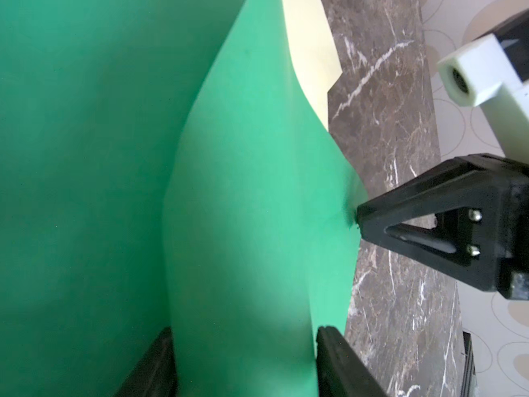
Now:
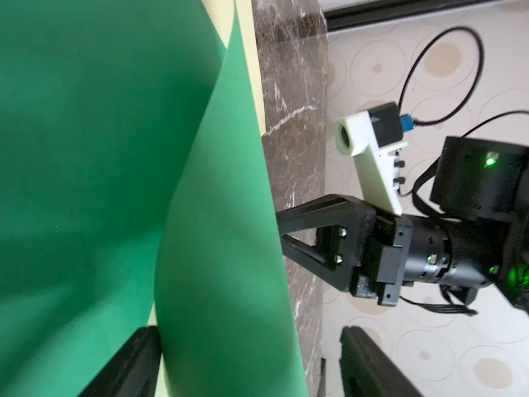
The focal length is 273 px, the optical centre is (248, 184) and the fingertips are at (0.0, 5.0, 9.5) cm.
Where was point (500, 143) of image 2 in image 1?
out of view
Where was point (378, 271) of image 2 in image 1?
out of view
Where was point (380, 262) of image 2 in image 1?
out of view
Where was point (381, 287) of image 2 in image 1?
out of view
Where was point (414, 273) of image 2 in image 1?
out of view
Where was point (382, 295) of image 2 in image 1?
out of view
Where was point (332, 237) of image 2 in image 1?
[459, 221]
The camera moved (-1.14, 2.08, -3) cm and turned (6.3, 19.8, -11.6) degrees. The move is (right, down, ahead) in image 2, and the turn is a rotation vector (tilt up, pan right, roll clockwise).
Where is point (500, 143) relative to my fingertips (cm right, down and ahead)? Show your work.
In image 1: out of view, so can't triangulate
Depth: about 20.8 cm
Right of the camera: about 19.3 cm
Down from the camera: about -3.0 cm
From the fingertips = (right, down, depth) - fingertips = (19.3, -3.0, 20.8) - (0.0, 5.0, 9.5) = (19.3, -8.0, 11.3) cm
Would closing now pinch that exact spot? no
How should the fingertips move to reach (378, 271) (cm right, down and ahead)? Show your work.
In image 1: out of view, so can't triangulate
Depth: about 19.6 cm
Right of the camera: about 9.3 cm
Down from the camera: about 5.9 cm
From the fingertips = (right, down, depth) - fingertips = (9.3, 5.9, 19.6) - (0.0, 5.0, 9.5) = (9.3, 0.9, 10.1) cm
Would closing now pinch that exact spot? no
